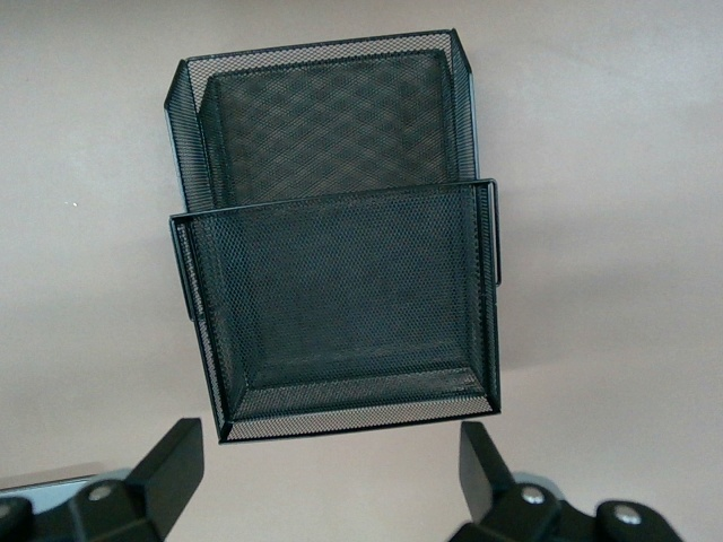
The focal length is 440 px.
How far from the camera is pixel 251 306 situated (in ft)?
1.614

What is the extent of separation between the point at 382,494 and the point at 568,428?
0.822ft

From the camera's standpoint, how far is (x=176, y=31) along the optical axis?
44.2 cm

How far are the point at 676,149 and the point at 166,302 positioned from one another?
59.5cm

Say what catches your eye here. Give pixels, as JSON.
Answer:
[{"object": "two-tier mesh basket", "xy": [340, 421]}]

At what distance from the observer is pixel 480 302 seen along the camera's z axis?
38.2 centimetres

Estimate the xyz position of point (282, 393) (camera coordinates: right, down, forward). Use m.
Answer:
(-0.082, 0.121, 0.437)

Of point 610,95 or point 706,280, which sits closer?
point 610,95

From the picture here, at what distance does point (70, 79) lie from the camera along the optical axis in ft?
1.478

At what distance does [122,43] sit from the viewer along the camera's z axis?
0.444 meters

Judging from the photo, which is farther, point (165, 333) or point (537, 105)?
point (165, 333)

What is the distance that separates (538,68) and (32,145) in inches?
21.39

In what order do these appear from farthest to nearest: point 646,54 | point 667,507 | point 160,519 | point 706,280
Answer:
1. point 667,507
2. point 706,280
3. point 646,54
4. point 160,519

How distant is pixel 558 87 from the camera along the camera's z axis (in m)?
0.458

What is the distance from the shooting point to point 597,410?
53.9 centimetres

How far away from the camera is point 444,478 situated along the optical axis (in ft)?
1.827

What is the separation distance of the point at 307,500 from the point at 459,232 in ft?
1.305

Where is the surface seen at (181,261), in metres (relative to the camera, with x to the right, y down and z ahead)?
(-0.146, -0.009, 0.347)
